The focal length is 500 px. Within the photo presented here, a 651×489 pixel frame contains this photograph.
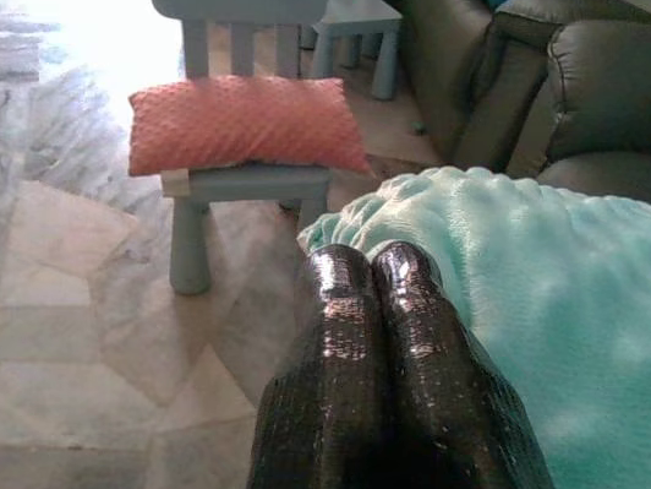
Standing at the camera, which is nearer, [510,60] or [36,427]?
[36,427]

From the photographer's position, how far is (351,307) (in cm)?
7.3

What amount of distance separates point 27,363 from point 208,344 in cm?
34.3

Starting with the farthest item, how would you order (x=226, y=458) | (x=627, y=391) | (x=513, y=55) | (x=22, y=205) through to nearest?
(x=22, y=205) > (x=513, y=55) > (x=226, y=458) > (x=627, y=391)

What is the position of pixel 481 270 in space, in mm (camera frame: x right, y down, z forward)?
(37, 6, 116)

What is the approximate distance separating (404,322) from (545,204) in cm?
9.9

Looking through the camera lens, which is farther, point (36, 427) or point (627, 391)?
point (36, 427)

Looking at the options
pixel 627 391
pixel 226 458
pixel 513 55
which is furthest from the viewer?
pixel 513 55

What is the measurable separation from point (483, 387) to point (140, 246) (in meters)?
1.243

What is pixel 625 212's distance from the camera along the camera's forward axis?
0.162 m

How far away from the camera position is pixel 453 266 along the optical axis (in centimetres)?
11.9

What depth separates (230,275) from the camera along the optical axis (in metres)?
1.176

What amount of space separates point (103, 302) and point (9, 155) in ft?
2.070

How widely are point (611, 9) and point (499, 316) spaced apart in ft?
3.629

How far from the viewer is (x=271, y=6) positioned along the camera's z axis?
39.86 inches

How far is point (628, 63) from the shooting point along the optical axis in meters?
0.820

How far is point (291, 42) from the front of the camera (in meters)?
1.063

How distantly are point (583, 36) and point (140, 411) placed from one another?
3.438ft

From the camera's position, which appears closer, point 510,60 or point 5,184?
point 510,60

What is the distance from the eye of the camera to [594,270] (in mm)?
127

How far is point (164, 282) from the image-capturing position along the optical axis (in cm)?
114.4

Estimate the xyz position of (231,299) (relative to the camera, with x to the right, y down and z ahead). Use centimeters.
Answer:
(-21.0, 12.3, 112.7)

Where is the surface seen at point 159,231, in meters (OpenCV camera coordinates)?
(-0.415, -0.035, 1.255)
